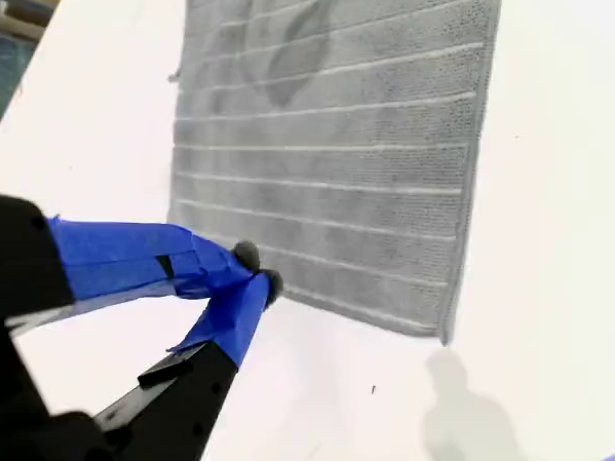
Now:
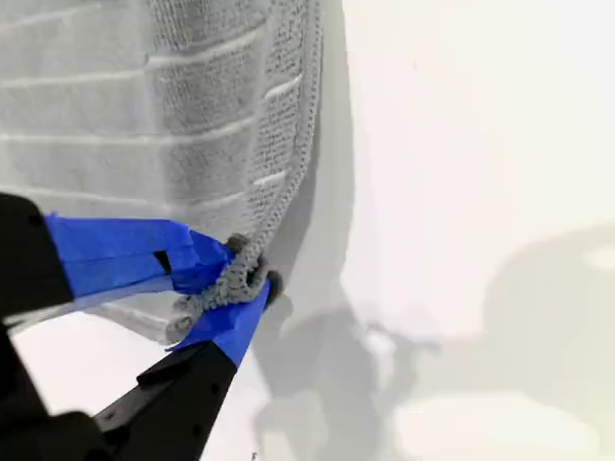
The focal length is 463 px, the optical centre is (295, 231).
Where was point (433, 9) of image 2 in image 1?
[563, 120]
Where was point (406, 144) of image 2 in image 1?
[537, 202]
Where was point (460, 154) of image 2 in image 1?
[577, 212]
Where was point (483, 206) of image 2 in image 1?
[591, 249]
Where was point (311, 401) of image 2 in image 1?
[444, 384]
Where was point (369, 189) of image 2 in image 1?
[507, 230]
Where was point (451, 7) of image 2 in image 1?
[575, 120]
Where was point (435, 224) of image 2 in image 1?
[555, 260]
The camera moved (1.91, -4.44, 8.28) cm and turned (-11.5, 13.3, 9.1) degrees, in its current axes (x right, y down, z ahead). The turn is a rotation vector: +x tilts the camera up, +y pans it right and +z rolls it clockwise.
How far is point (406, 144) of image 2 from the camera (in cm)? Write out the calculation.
In image 1: (537, 202)
Lens distortion: small
With the camera's turn undone = (537, 202) rotated by (11.5, -13.3, -9.1) degrees = (405, 84)
Disparity in y = 84 - 144 = -60 px
Pixels from centre = 84 - 231 = -147 px
Depth = (focal length * move down - pixels from centre * move ahead) / disparity = (463 * (-4.44) - (-147) * 8.28) / (-60) = (-2055.72 - (-1217.16)) / (-60) = -838.56 / (-60) = 14.0 cm
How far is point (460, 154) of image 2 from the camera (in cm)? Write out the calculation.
In image 1: (577, 212)
Lens distortion: small
With the camera's turn undone = (577, 212) rotated by (11.5, -13.3, -9.1) degrees = (440, 90)
Disparity in y = 90 - 154 = -64 px
Pixels from centre = 90 - 231 = -141 px
Depth = (focal length * move down - pixels from centre * move ahead) / disparity = (463 * (-4.44) - (-141) * 8.28) / (-64) = (-2055.72 - (-1167.48)) / (-64) = -888.24 / (-64) = 13.9 cm
